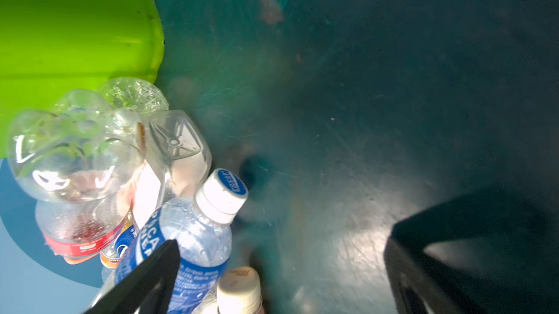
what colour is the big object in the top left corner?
It's bright lime green.
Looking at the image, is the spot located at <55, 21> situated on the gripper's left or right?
left
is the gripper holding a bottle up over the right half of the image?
No, nothing's held there.
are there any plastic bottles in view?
Yes, there are several plastic bottles on the left side.
